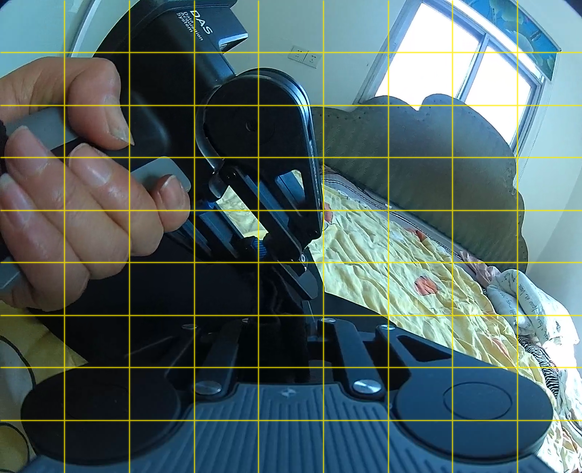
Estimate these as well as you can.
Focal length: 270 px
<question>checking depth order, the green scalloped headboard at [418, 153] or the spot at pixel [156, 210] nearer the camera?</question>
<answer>spot at pixel [156, 210]</answer>
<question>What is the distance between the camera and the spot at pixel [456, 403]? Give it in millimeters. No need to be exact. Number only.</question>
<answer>45</answer>
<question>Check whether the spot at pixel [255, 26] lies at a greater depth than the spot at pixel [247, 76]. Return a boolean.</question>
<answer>True</answer>
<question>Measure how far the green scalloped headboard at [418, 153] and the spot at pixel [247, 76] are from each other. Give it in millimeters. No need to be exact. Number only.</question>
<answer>1565</answer>
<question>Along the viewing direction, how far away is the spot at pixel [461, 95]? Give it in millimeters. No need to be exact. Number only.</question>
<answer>1258</answer>
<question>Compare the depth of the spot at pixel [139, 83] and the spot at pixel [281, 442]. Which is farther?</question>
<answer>spot at pixel [139, 83]</answer>
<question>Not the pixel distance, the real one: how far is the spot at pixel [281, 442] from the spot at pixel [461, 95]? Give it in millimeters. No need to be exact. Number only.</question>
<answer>1895</answer>
